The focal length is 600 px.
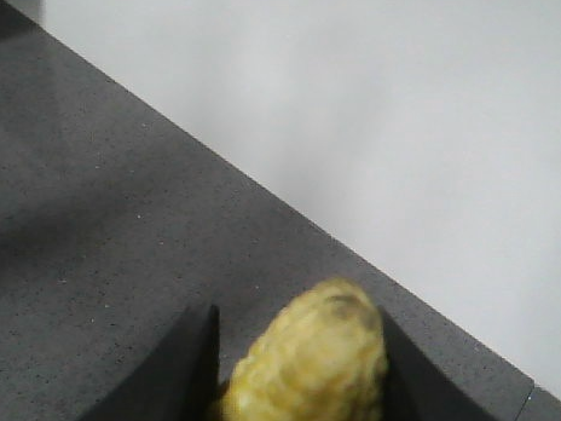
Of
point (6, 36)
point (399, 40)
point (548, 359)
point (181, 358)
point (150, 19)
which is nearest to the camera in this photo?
point (181, 358)

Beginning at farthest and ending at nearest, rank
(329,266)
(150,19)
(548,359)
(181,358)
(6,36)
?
(6,36) → (150,19) → (329,266) → (548,359) → (181,358)

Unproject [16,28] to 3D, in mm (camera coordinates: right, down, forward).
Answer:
(-397, -275, 913)

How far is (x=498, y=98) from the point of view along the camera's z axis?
521 mm

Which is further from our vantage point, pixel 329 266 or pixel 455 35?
pixel 329 266

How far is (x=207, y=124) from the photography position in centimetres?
79.0

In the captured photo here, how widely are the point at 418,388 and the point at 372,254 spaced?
2.077 ft

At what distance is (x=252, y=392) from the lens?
0.285 ft

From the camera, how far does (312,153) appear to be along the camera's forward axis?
2.282 ft

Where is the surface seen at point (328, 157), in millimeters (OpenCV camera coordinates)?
(55, -60, 683)

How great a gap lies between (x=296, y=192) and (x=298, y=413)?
2.177 feet

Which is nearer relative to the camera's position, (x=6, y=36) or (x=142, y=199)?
(x=142, y=199)

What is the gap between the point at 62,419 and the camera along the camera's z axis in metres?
0.527

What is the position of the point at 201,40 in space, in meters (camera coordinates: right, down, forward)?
(-0.095, -0.205, 0.723)

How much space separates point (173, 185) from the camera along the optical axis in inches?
29.56

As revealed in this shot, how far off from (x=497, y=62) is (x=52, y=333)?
0.475 metres

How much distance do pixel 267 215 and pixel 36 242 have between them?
0.264m

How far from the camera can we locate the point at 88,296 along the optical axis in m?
0.617

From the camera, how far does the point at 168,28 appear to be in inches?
29.49

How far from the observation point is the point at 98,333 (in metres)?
0.591

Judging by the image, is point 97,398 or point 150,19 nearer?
point 97,398

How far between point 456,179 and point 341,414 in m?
0.538

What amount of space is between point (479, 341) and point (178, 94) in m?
0.483
